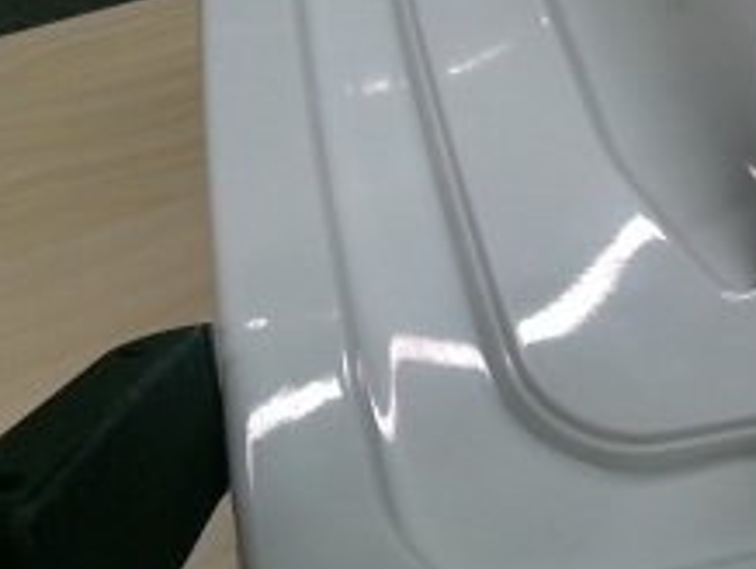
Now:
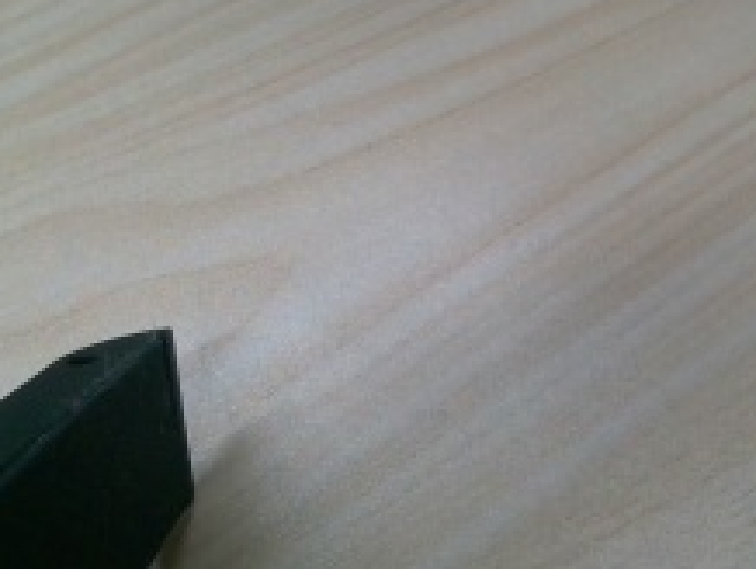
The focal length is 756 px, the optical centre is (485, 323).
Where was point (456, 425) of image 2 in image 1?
out of view
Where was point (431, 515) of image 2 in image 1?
out of view
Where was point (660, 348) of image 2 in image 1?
out of view
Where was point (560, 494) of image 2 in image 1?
out of view
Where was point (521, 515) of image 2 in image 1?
out of view
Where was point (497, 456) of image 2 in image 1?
out of view
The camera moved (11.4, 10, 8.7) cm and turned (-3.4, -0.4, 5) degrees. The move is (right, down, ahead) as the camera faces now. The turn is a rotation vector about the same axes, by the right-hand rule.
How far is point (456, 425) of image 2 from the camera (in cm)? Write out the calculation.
Same point in image 1: out of view, so can't triangulate
Depth by eye ~ 10.1 cm
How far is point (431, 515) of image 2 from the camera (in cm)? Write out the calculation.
Same point in image 1: out of view, so can't triangulate
Depth by eye ~ 9.6 cm
